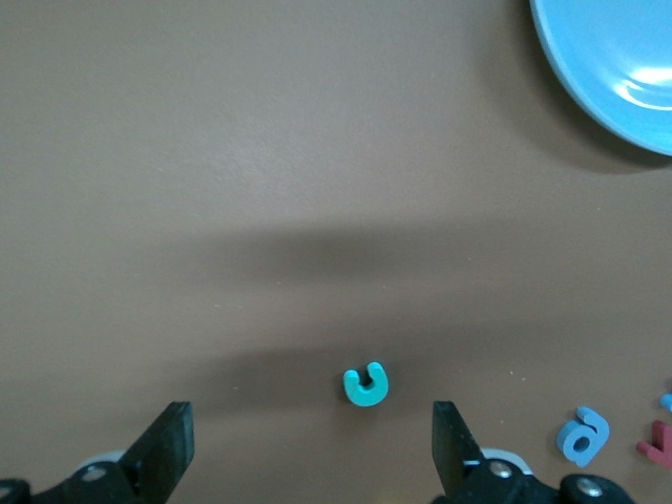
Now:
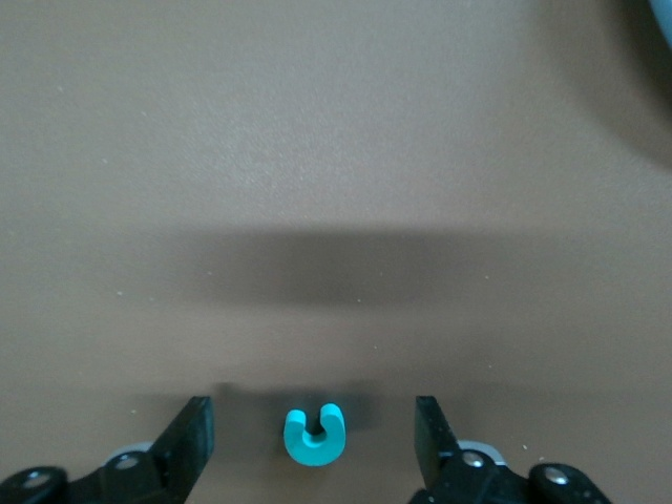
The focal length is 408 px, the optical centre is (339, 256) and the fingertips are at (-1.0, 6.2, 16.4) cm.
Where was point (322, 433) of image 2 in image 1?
[371, 382]
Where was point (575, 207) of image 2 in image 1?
[525, 201]
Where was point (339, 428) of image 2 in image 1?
[383, 377]
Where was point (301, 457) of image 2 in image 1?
[358, 400]
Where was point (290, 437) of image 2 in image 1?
[348, 388]
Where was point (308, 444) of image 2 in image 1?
[362, 392]
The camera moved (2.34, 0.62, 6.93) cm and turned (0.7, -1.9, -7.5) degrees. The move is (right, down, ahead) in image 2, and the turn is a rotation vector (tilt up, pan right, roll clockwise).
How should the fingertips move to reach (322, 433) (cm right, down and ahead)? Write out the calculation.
Same point in image 1: (371, 382)
Lens distortion: small
Without the rotation = (371, 382) rotated by (-0.7, 1.9, 7.5) degrees = (368, 392)
Parallax in x = 368 - 322 = 46 px
Pixels from centre = 368 - 339 = 29 px
Depth = (focal length · move right - pixels from centre · move ahead) / parallax = (408 · 2.34 - 29 · 6.93) / 46 = (954.72 - 200.97) / 46 = 753.75 / 46 = 16.4 cm
Right of the camera = (x - centre x) · depth / focal length = (322 - 339) · 16.4 / 408 = -0.7 cm
Down from the camera = (y - centre y) · depth / focal length = (433 - 256) · 16.4 / 408 = 7.1 cm
From the fingertips = (right, down, depth) - fingertips = (-0.7, 7.1, 16.4) - (-1.0, 6.2, 16.4) = (0.3, 0.9, 0.0) cm
Would the fingertips close on that exact spot? yes
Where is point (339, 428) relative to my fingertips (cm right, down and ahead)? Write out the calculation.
Same point in image 1: (383, 377)
Lens distortion: small
Without the rotation = (383, 377) rotated by (-0.7, 1.9, 7.5) degrees = (380, 389)
Parallax in x = 380 - 339 = 41 px
Pixels from centre = 380 - 339 = 41 px
Depth = (focal length · move right - pixels from centre · move ahead) / parallax = (408 · 2.34 - 41 · 6.93) / 41 = (954.72 - 284.13) / 41 = 670.59 / 41 = 16.4 cm
Right of the camera = (x - centre x) · depth / focal length = (339 - 339) · 16.4 / 408 = 0.0 cm
Down from the camera = (y - centre y) · depth / focal length = (428 - 256) · 16.4 / 408 = 6.9 cm
From the fingertips = (right, down, depth) - fingertips = (0.0, 6.9, 16.4) - (-1.0, 6.2, 16.4) = (1.0, 0.7, 0.0) cm
Would the fingertips close on that exact spot? yes
